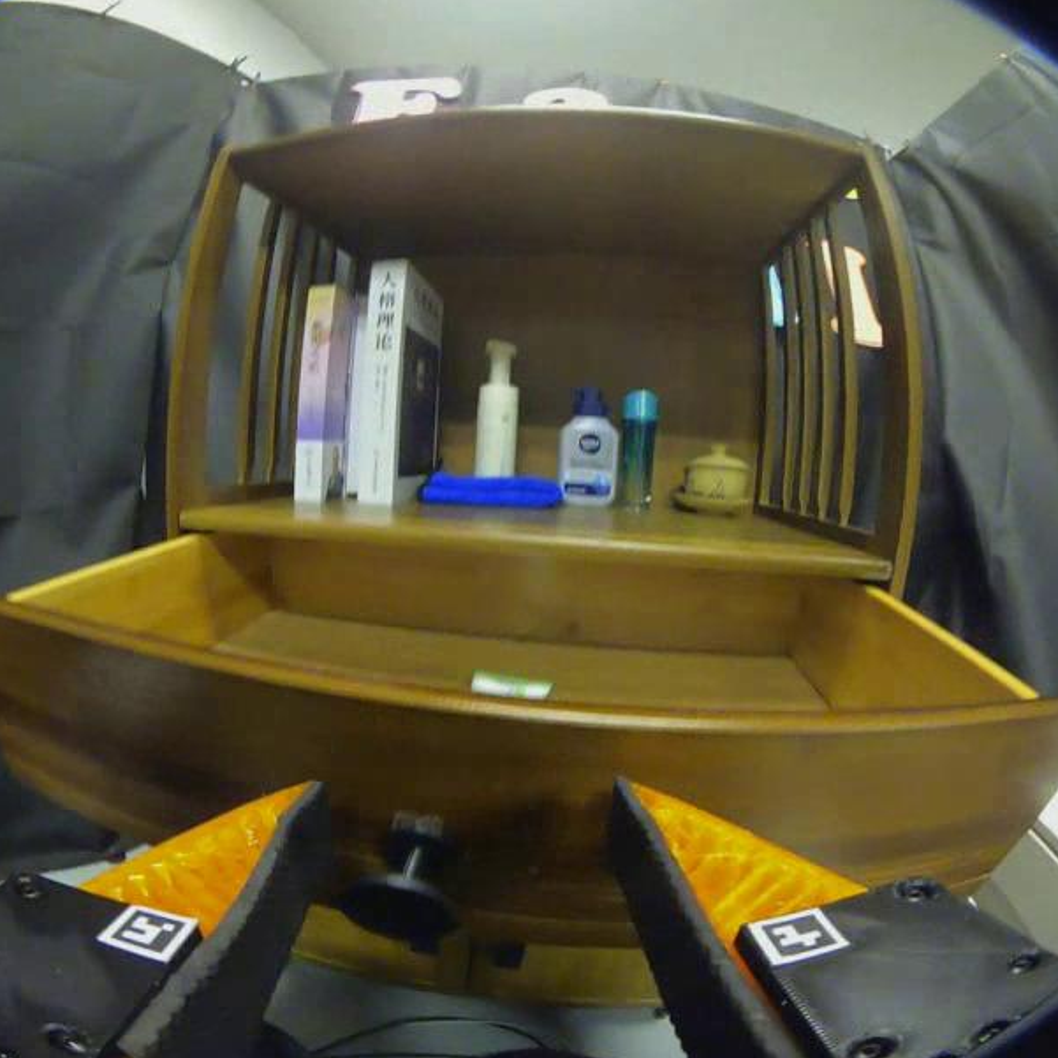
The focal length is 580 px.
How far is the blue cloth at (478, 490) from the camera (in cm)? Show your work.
Real span ≈ 13.2 cm
Opposite edges: (421, 488), (564, 493)
Span in the image = √((564 − 421)² + (493 − 488)²) = 143 px
Depth = focal length × real span ÷ span in the image = 580 × 13.2 ÷ 143 = 53.5 cm
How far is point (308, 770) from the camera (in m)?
0.156
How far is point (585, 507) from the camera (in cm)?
55.3
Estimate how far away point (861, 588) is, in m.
0.319
